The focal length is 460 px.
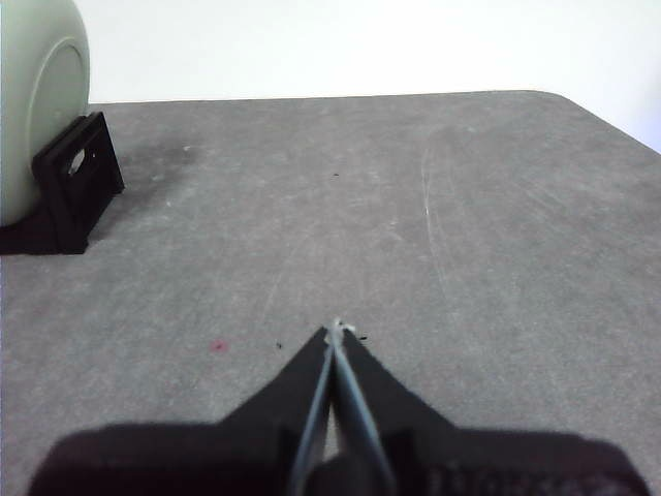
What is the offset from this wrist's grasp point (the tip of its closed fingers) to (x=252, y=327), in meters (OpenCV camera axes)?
(-0.056, 0.027, 0.169)

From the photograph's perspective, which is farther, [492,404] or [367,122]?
[367,122]

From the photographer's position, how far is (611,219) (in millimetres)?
414

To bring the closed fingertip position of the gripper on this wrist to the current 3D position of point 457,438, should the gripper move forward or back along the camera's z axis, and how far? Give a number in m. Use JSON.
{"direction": "back", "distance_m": 0.077}

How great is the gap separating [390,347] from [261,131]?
1.328 ft

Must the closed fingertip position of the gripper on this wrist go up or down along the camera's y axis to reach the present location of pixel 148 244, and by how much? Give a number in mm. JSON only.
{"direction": "up", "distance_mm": 28}

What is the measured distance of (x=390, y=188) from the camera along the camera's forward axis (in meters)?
0.468

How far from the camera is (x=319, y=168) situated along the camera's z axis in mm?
508

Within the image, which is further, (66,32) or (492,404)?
(66,32)

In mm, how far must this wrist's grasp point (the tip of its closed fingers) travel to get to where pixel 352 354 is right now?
26

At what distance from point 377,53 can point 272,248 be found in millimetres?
444

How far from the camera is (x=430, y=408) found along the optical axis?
8.7 cm

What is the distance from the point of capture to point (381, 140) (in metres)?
0.578

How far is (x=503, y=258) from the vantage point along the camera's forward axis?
1.196 ft

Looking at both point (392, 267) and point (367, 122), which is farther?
point (367, 122)

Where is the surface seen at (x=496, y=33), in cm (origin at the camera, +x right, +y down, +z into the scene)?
(23.2, -31.4, 69.1)

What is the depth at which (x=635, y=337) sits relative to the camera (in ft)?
0.964

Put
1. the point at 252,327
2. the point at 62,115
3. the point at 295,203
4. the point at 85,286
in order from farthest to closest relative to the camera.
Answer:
the point at 295,203
the point at 62,115
the point at 85,286
the point at 252,327

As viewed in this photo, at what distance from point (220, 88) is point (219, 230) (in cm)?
39.1

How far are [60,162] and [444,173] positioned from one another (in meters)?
0.353

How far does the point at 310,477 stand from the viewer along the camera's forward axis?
0.296 feet

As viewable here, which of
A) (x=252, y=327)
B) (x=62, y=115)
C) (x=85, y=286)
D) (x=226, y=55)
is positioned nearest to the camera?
(x=252, y=327)

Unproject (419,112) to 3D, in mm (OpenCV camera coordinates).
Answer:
(116, -193, 668)

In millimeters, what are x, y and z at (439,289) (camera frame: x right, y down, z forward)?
(72, 31, 333)

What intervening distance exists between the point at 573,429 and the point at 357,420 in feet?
0.655

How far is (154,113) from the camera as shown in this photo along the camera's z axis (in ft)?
2.189
